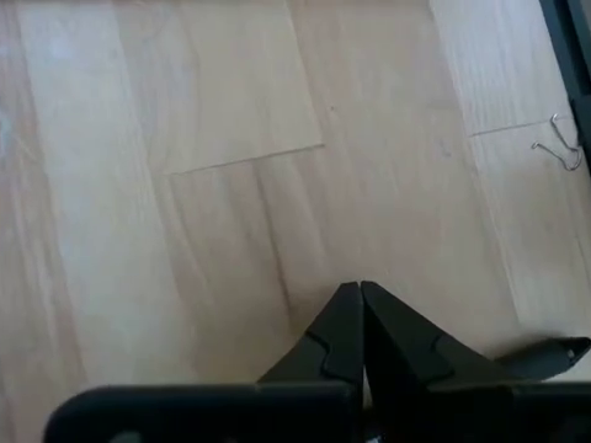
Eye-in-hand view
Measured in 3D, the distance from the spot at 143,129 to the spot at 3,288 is two inches.
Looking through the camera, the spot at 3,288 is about three inches away.
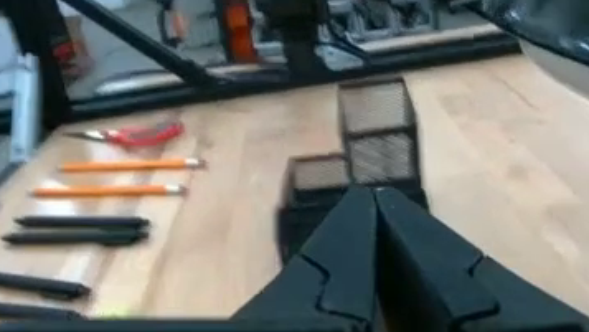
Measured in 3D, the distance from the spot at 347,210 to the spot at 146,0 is one hundred ninety-two inches.
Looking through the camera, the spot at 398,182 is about fifteen inches away.
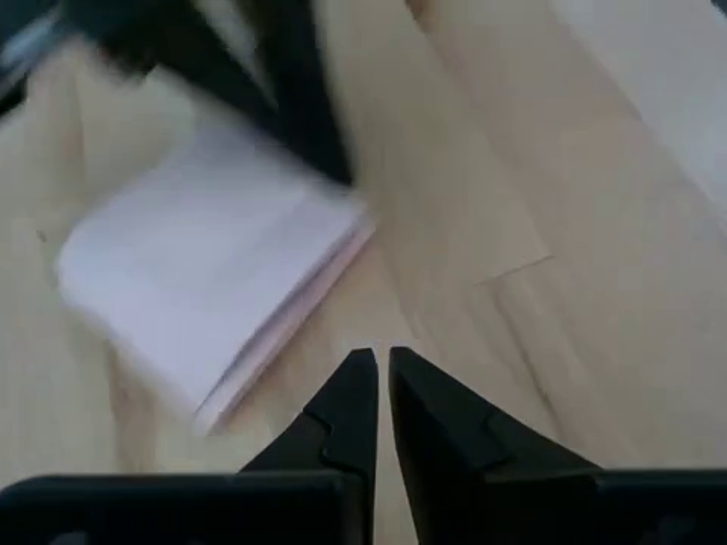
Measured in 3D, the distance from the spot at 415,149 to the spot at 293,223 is two inches.
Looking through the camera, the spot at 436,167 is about six inches away.
